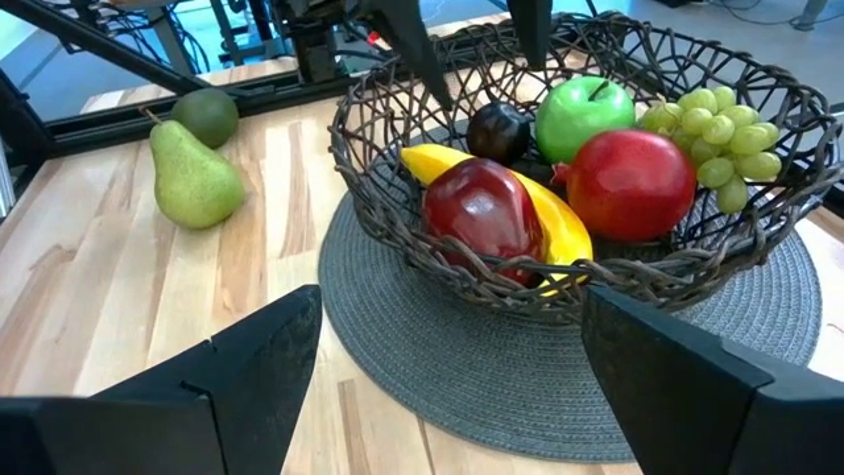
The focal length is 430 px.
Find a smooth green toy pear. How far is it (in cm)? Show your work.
Location: (201, 193)
Endpoints: (158, 205), (204, 145)
Size in pixels = sqrt((204 - 158)**2 + (205 - 145)**2) = 76 px
True size ~ 6.5 cm
Depth = focal length * true size / size in pixels = 430 * 6.5 / 76 = 36.8 cm
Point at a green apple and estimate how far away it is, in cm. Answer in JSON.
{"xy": [575, 116], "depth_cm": 33.5}
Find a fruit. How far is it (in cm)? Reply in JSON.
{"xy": [203, 111], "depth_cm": 48.0}
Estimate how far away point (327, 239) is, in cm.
37.4
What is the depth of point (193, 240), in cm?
39.5
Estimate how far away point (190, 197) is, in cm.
37.0
